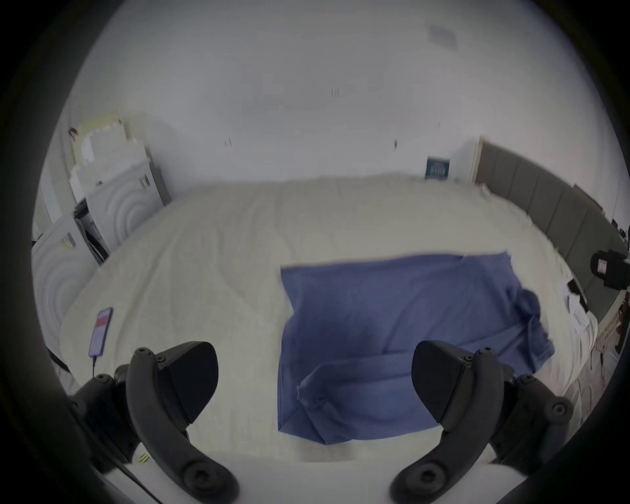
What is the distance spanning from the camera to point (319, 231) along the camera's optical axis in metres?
0.520

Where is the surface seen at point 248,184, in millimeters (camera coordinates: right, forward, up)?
(-387, 980, 394)

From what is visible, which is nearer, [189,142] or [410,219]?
[410,219]

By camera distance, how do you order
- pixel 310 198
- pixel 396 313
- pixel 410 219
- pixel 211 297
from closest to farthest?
pixel 396 313, pixel 211 297, pixel 410 219, pixel 310 198

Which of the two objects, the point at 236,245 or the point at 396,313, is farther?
the point at 236,245

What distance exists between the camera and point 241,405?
199mm

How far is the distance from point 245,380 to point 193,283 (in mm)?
276

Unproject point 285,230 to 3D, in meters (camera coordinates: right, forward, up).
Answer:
(-0.087, 0.536, 0.065)

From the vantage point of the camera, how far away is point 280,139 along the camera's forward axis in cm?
91.2

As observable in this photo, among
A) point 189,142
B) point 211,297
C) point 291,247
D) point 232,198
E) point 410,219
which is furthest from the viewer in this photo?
point 189,142

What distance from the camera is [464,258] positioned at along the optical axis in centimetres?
37.7

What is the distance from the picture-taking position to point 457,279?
342mm

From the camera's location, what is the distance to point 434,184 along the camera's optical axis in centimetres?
82.2

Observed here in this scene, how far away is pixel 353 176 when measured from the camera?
3.379ft

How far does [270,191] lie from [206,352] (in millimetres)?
836

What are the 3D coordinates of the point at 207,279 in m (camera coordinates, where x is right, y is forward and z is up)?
(-0.262, 0.399, -0.065)

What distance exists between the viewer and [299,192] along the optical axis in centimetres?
77.7

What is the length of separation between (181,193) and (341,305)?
140.9cm

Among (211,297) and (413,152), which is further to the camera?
(413,152)

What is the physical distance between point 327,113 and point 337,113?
5.3 cm

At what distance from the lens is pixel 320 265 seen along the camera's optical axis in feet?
1.364

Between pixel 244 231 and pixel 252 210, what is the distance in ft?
0.517

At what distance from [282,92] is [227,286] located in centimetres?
99.6
